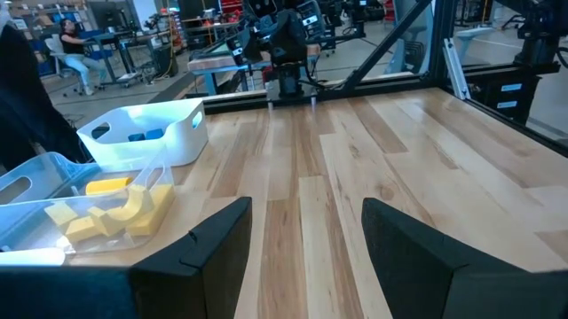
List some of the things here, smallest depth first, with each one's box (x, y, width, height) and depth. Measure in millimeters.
1. yellow block: [44, 201, 34, 32]; 313 mm
2. clear plastic bin: [0, 152, 175, 101]; 315 mm
3. yellow block: [88, 206, 37, 31]; 323 mm
4. yellow block: [66, 216, 34, 27]; 324 mm
5. yellow block: [106, 184, 48, 39]; 329 mm
6. yellow block: [126, 184, 49, 53]; 393 mm
7. yellow block: [85, 177, 47, 18]; 416 mm
8. white plastic bin: [77, 98, 131, 68]; 473 mm
9. blue block: [146, 128, 18, 12]; 569 mm
10. blue block: [128, 134, 18, 8]; 570 mm
11. black box: [472, 75, 69, 50]; 734 mm
12. office chair: [44, 35, 40, 61]; 3682 mm

